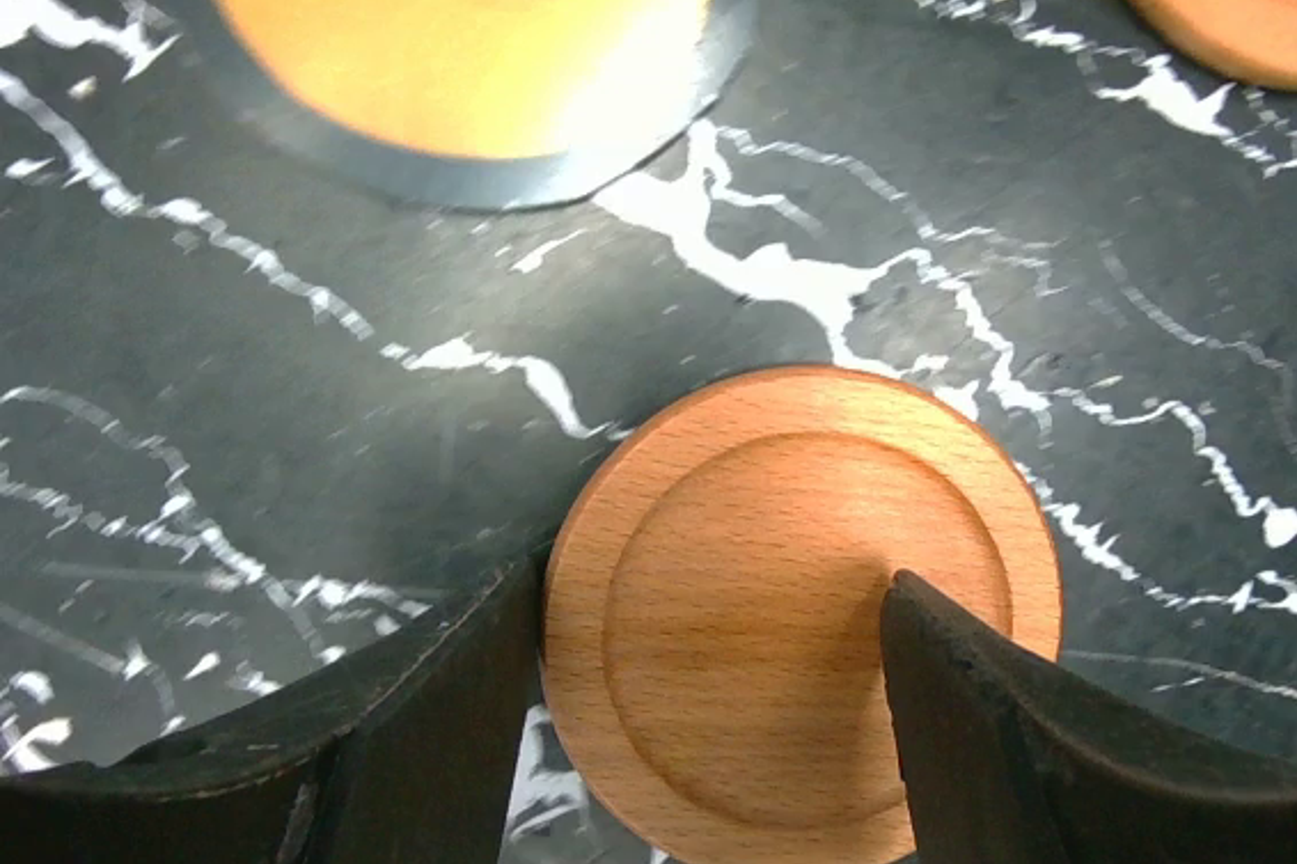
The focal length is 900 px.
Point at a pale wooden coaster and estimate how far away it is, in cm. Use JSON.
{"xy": [800, 619], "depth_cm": 15.0}
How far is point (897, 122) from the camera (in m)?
0.15
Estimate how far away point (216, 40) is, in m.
0.13
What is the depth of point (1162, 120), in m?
0.15
